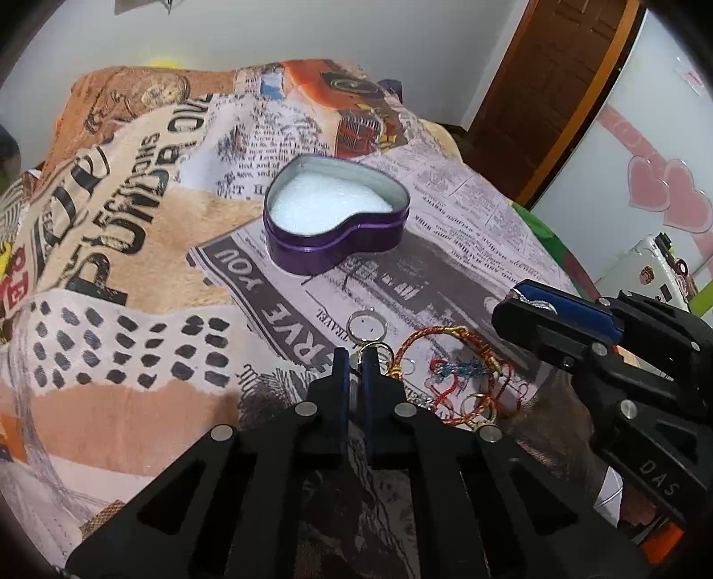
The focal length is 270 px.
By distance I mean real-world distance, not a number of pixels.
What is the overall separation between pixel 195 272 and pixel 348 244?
97 mm

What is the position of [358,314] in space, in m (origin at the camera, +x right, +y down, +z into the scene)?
(0.001, 0.015, 0.153)

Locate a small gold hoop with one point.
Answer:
(390, 352)

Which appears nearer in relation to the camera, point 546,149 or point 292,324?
point 292,324

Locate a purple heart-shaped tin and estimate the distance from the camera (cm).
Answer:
(339, 252), 16.9 cm

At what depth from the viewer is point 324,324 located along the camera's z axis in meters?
0.147

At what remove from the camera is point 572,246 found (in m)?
0.878

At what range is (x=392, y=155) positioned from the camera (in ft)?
0.910

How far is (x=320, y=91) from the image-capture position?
45.4 centimetres

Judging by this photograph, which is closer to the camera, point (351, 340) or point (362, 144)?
point (351, 340)

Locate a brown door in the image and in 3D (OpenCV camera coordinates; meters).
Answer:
[548,89], at (1.194, -1.232, 1.046)

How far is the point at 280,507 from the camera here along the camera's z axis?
4.2 cm

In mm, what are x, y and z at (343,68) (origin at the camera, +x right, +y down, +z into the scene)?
(-35, -547, 524)

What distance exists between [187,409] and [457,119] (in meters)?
2.313

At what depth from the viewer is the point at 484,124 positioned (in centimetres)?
161.7

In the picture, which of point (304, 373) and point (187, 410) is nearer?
point (187, 410)

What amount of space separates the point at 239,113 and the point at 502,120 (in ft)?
6.433

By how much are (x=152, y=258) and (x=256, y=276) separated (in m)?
0.068

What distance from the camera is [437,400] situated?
0.127 meters

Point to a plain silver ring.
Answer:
(366,323)

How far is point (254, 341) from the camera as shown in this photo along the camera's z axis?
0.400 ft
